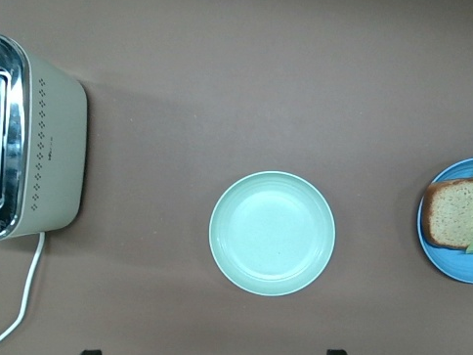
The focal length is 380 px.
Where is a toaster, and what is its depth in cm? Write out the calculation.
Pixel: (16, 183)
Edge pixels: (5, 36), (5, 238)
Size in pixels = 238 - 36 = 202 px
True size ≈ 23.8 cm
Distance from the camera = focal length · true size / size in pixels = 380 · 23.8 / 202 = 44.8 cm
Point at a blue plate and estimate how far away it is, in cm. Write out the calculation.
Pixel: (272, 222)
Edge pixels: (209, 233), (334, 233)
Size in pixels = 334 - 209 = 125 px
True size ≈ 19.9 cm
Distance from the camera = focal length · true size / size in pixels = 380 · 19.9 / 125 = 60.5 cm
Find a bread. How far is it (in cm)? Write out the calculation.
Pixel: (456, 212)
Edge pixels: (457, 179), (457, 248)
Size in pixels = 248 - 179 = 69 px
True size ≈ 10.8 cm
Distance from the camera = focal length · true size / size in pixels = 380 · 10.8 / 69 = 59.5 cm
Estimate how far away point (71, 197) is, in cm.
58.5
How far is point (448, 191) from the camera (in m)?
0.574
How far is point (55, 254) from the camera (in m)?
0.640
